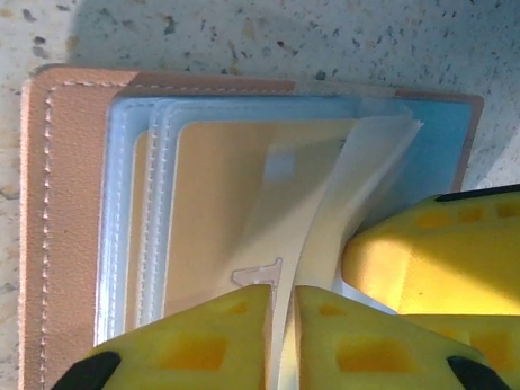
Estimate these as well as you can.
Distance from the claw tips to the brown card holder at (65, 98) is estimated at 6 cm.
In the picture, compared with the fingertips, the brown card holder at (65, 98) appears higher.
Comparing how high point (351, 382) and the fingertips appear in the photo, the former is lower.
